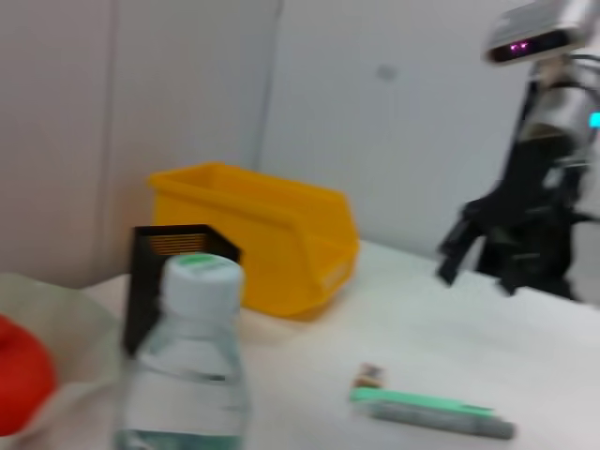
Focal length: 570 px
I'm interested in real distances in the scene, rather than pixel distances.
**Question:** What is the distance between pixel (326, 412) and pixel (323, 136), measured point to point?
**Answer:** 57.4 cm

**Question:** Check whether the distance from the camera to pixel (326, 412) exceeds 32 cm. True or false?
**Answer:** true

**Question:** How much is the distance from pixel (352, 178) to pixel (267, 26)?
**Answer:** 27.5 cm

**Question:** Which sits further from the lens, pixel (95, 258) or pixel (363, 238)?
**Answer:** pixel (363, 238)

